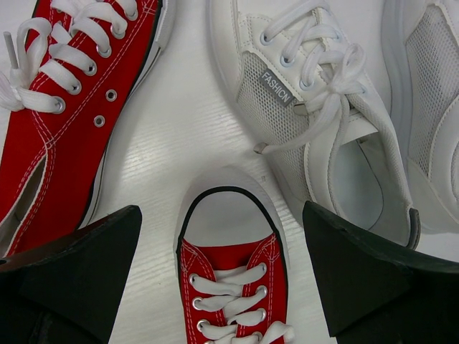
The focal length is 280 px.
With a tolerance of 1.2 inches, is the gripper pointed at the red shoe at (232, 252)?
A. No B. Yes
A

How much space is there between your fingertips and the white sneaker at (297, 82)?
A. 2.3 inches B. 3.6 inches C. 0.9 inches D. 1.5 inches
B

